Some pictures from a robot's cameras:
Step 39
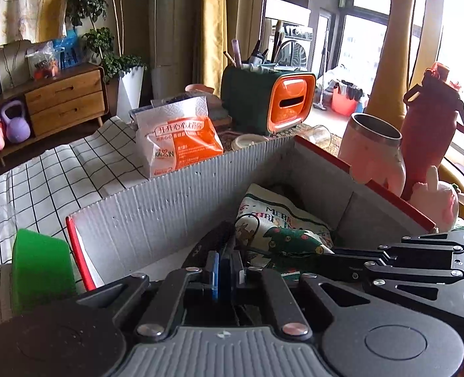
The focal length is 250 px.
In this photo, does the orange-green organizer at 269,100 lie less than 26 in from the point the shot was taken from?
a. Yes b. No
a.
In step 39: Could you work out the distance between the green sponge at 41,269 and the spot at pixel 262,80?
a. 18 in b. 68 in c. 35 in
a.
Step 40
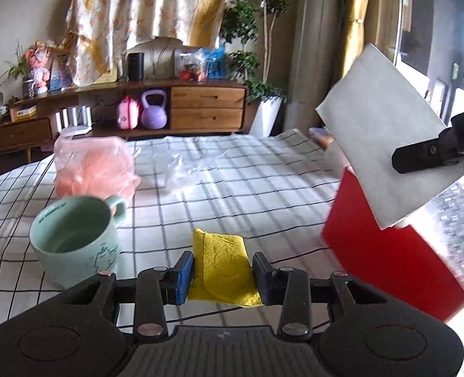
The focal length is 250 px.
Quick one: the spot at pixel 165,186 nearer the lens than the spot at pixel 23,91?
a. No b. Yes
b.
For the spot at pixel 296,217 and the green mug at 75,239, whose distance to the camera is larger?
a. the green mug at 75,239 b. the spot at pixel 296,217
b.
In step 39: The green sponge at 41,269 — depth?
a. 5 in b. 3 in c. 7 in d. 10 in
c.
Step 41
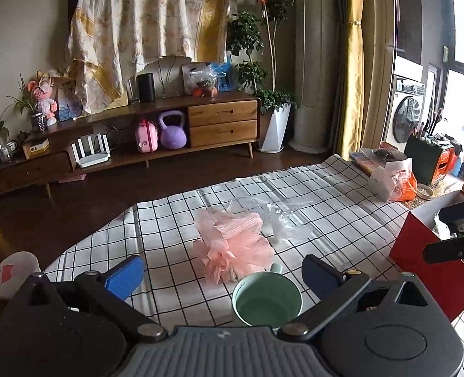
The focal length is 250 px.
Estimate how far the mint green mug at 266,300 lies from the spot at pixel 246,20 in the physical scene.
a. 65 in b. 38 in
a.
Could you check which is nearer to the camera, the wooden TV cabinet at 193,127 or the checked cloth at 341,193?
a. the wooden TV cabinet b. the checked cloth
b.
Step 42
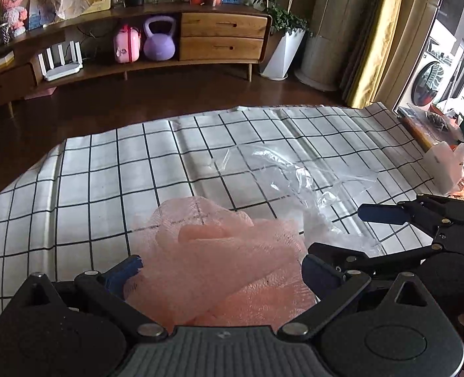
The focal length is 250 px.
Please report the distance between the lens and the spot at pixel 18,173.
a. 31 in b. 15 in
a.
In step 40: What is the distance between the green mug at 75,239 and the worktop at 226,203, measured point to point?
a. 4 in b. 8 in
b.
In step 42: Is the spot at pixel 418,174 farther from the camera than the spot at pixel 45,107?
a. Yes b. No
b.
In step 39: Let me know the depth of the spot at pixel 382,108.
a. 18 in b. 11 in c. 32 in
c.
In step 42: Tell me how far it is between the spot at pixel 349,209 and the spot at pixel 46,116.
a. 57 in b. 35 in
a.
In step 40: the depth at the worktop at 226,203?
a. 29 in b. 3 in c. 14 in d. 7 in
c.
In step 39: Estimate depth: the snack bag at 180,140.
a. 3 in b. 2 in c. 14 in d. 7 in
c.
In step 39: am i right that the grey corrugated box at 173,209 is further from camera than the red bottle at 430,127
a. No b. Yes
a.
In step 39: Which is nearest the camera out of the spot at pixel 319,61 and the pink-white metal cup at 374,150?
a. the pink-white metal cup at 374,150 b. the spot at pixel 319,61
a.
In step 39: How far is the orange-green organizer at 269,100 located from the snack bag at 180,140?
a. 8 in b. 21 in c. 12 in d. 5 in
a.
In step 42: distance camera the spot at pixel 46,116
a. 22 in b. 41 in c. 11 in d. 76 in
b.
